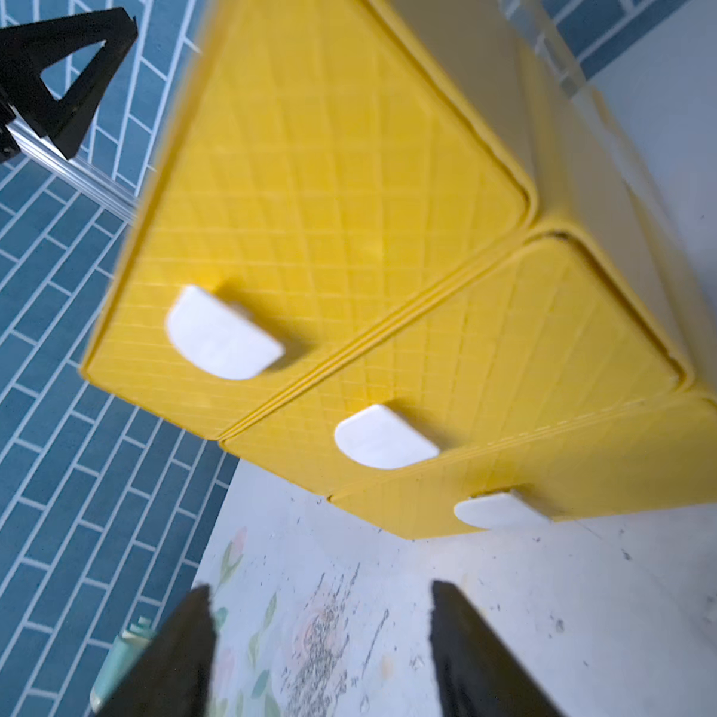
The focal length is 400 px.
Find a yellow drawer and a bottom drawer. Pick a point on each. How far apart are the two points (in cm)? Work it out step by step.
Yellow drawer: at (343, 177), depth ≈ 9.1 cm
Bottom drawer: at (665, 454), depth ≈ 14.2 cm
Gap in the image plane ≈ 13.6 cm
Depth gap = 14.2 - 9.1 = 5.1 cm
Distance = √(gap in the image plane² + depth gap²) = √(13.6² + 5.1²) = 14.5 cm
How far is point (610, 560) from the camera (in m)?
0.180
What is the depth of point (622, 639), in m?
0.164
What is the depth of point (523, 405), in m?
0.136
